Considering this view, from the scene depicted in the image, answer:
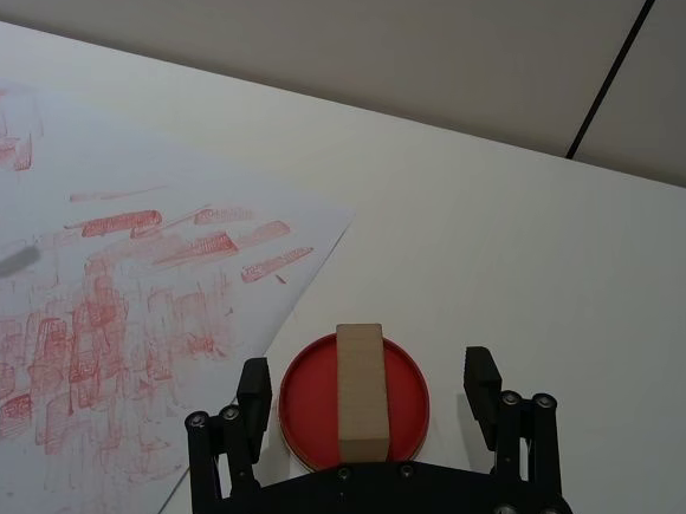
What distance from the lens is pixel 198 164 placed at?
0.296m

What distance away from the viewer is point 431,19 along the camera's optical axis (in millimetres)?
286

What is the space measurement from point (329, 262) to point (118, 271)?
0.112 meters

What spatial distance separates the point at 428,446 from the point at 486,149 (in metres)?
0.197

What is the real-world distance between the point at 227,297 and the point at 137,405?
0.064m

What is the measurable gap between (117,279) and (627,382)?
0.261 m

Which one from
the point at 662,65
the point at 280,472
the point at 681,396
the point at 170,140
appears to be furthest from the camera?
the point at 170,140

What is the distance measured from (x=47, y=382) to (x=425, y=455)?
0.176 meters

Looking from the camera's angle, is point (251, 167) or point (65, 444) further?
point (251, 167)

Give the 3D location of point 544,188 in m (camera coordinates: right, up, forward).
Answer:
(0.126, 0.043, 0.286)

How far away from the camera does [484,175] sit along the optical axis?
29.4 centimetres

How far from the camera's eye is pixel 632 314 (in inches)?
9.34

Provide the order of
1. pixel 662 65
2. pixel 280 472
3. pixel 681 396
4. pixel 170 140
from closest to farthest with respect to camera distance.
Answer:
pixel 280 472 → pixel 681 396 → pixel 662 65 → pixel 170 140

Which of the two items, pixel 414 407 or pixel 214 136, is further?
pixel 214 136

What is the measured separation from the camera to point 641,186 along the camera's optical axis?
285mm

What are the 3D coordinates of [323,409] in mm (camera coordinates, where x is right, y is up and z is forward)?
(-8, -65, 200)

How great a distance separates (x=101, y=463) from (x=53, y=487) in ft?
0.060

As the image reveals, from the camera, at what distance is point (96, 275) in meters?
0.248

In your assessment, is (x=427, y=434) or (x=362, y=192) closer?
(x=427, y=434)

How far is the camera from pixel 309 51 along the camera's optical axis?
1.110ft

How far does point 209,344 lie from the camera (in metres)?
0.230

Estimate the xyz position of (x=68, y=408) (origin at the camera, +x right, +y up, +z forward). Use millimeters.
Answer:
(-124, -68, 214)

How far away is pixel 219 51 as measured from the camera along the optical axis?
14.61 inches
